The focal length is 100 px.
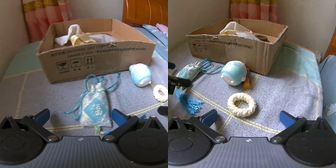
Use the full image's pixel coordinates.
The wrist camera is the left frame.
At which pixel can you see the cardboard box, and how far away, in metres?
[108, 62], 0.183 metres

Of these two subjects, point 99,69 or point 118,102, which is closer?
point 118,102

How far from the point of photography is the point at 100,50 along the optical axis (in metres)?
0.159

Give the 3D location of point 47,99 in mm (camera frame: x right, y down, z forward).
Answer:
(-71, 30, 175)

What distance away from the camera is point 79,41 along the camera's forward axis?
0.238 metres

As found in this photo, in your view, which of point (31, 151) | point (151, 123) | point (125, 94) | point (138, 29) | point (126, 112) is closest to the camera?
point (31, 151)

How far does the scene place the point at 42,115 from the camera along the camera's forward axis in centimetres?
10.7

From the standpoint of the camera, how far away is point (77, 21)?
318mm

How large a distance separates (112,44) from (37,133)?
16.6 centimetres

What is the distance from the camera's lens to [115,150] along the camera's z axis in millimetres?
47

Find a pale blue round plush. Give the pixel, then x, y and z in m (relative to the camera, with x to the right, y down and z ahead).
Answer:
(140, 75), at (0.110, -0.018, 0.162)

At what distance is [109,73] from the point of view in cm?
20.8

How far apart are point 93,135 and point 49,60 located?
0.140 meters

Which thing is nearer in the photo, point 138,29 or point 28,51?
point 28,51

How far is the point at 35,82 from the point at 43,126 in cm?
11.1

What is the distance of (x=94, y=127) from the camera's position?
135mm

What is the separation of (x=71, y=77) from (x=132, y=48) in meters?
0.138

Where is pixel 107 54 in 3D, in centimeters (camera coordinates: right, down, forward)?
(4.4, -5.5, 16.8)

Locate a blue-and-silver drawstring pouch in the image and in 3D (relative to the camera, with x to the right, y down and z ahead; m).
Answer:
[95,107], at (0.018, 0.035, 0.140)

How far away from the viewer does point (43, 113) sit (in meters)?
0.112
